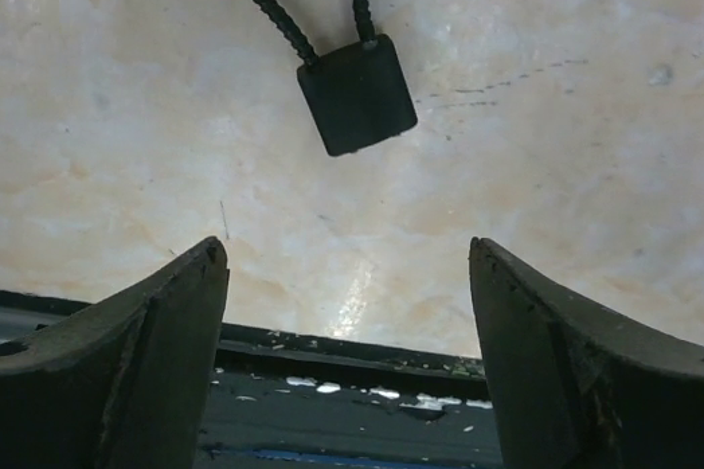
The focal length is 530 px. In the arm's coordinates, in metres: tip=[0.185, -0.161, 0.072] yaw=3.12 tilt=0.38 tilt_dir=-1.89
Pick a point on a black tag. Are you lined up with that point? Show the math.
Black tag: pixel (356, 94)
Where the gripper would land: (331, 156)
Error right in the picture ≈ 0.007 m
Error up in the picture ≈ 0.031 m
Picture right, in the arm's axes = (cos(yaw), sin(yaw)) = (cos(3.12), sin(3.12)) = (-1.000, 0.022)
Picture up, in the arm's axes = (-sin(yaw), cos(yaw)) = (-0.022, -1.000)
Move = error right × picture right + error up × picture up = 0.007 × (-1.000, 0.022) + 0.031 × (-0.022, -1.000) = (-0.008, -0.031) m
Target = tip + move = (0.185, -0.161) + (-0.008, -0.031) = (0.177, -0.192) m
Length of the move = √((-0.008)² + (-0.031)²) = 0.032 m
Lined up (within 0.02 m)? 0.032 ≥ 0.02, so no
